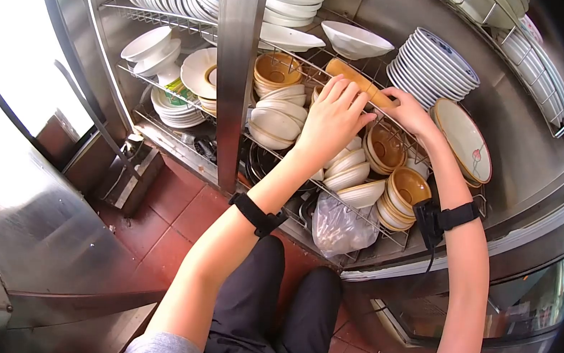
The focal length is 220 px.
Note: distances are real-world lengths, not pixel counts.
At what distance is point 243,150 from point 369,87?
0.53 metres

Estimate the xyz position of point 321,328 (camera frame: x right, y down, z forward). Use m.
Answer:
(0.125, 0.414, 0.500)

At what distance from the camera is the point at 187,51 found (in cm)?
57.9

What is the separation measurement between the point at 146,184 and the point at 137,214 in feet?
0.45

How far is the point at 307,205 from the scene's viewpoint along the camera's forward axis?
756 millimetres

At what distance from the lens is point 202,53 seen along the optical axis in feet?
1.79

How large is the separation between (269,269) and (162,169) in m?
0.64

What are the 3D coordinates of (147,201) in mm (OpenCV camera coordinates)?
(-556, 98, 792)

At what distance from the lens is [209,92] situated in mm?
523

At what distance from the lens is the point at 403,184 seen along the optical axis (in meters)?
0.52

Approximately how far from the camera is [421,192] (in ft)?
1.64

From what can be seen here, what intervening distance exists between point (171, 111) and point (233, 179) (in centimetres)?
40.8

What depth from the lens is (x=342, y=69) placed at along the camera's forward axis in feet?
1.13

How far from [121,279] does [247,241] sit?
2.797 feet

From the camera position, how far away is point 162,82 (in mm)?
608

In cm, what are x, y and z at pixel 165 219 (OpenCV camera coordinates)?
(-46.3, 16.8, 78.5)

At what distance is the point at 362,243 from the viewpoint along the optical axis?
665 mm

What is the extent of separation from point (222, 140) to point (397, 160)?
0.48m
